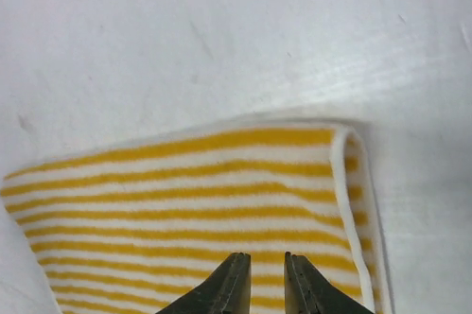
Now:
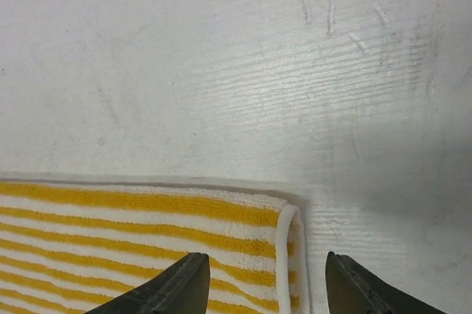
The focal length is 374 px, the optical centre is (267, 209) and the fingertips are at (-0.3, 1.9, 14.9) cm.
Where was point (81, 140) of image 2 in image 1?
[175, 81]
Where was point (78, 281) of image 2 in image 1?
[158, 236]
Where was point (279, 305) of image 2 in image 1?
[343, 224]
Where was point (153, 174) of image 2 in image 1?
[246, 104]
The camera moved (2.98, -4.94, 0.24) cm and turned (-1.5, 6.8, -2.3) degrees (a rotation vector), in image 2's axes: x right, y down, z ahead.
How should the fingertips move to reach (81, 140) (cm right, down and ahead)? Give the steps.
In image 1: (175, 81)
Lens distortion: small
With the camera's turn undone = (175, 81) rotated by (1.5, -6.8, 2.3) degrees = (131, 60)
Parallax in y = 60 - 140 = -80 px
Pixels from centre = 60 - 209 = -149 px
Depth = (focal length × move down - pixels from centre × move ahead) / parallax = (374 × (-4.94) - (-149) × 0.24) / (-80) = (-1847.56 - (-35.76)) / (-80) = -1811.8 / (-80) = 22.6 cm
Right of the camera = (x - centre x) × depth / focal length = (81 - 267) × 22.6 / 374 = -11.2 cm
Down from the camera = (y - centre y) × depth / focal length = (140 - 209) × 22.6 / 374 = -4.2 cm
From the fingertips = (right, down, depth) - fingertips = (-11.2, -4.2, 22.6) - (-0.3, 1.9, 14.9) = (-10.9, -6.1, 7.7) cm
If I closed now, would that point be between the fingertips? no
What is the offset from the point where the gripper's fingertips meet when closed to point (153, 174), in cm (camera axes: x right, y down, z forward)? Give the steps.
In image 1: (246, 104)
Lens distortion: small
With the camera's turn undone = (246, 104) rotated by (1.5, -6.8, 2.3) degrees = (205, 90)
Parallax in y = 90 - 174 = -84 px
Pixels from centre = 90 - 209 = -119 px
Depth = (focal length × move down - pixels from centre × move ahead) / parallax = (374 × (-4.94) - (-119) × 0.24) / (-84) = (-1847.56 - (-28.56)) / (-84) = -1819 / (-84) = 21.7 cm
Right of the camera = (x - centre x) × depth / focal length = (153 - 267) × 21.7 / 374 = -6.6 cm
Down from the camera = (y - centre y) × depth / focal length = (174 - 209) × 21.7 / 374 = -2.0 cm
From the fingertips = (right, down, depth) - fingertips = (-6.6, -2.0, 21.7) - (-0.3, 1.9, 14.9) = (-6.3, -3.9, 6.8) cm
If I closed now, would that point be between the fingertips? no
